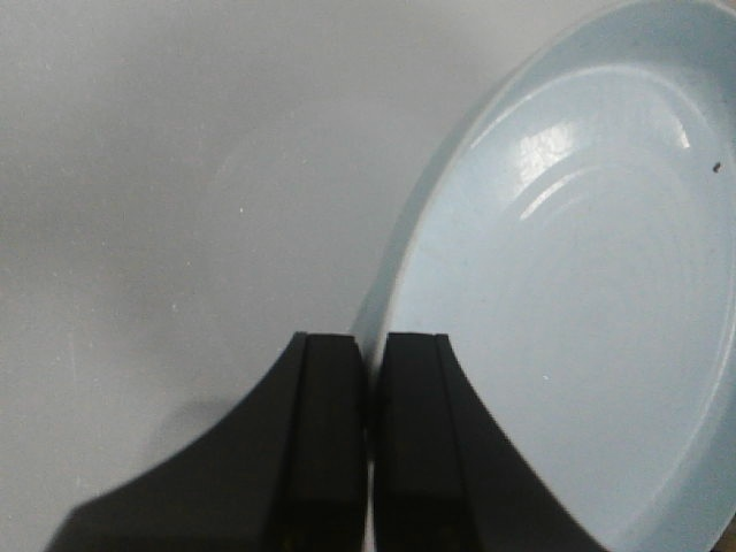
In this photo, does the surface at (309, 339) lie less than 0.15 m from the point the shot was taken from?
Yes.
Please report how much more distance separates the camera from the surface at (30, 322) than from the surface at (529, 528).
0.110 m.
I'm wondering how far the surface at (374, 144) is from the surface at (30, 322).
0.133 m.
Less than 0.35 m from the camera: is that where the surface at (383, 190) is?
Yes.
